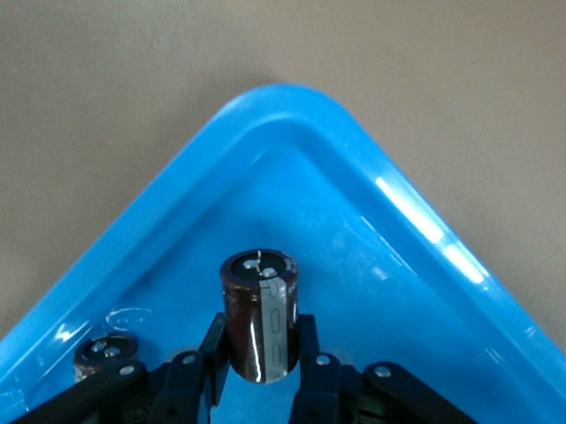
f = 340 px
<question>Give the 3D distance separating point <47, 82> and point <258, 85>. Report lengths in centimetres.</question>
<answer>9.9 cm</answer>
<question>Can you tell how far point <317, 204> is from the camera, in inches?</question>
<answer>6.7 in</answer>
